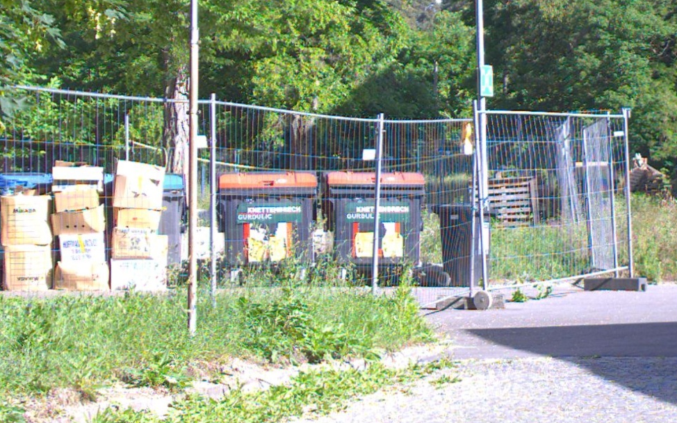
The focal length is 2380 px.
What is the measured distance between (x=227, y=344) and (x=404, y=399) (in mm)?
1957

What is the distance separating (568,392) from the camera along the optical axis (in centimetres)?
1567

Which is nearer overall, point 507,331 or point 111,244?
point 507,331

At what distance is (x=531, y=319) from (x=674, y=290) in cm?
443

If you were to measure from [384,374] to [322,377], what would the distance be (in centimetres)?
46

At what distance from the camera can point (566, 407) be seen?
576 inches

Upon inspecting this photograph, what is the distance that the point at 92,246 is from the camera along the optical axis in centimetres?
2904

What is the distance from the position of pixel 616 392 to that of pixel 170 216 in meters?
14.2

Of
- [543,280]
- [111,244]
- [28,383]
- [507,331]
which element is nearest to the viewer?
[28,383]

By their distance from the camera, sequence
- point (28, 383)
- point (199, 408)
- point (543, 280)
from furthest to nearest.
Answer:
point (543, 280) → point (199, 408) → point (28, 383)

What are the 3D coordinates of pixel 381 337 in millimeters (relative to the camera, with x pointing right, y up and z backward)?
(336, -971, -18469)

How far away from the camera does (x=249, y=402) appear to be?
15085 millimetres

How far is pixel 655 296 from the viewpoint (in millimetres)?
25664

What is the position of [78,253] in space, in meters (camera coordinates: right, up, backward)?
(-3.19, -0.52, -29.31)

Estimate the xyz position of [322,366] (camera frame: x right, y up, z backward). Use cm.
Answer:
(-11, -113, -1750)

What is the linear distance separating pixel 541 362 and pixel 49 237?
12446 mm

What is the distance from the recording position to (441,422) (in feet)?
45.1

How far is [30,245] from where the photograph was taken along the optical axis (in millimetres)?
29100

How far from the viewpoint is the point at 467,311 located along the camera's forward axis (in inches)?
943

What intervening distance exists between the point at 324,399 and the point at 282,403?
0.29 metres

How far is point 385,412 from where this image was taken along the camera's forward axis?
14.5 metres

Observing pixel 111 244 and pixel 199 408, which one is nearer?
pixel 199 408
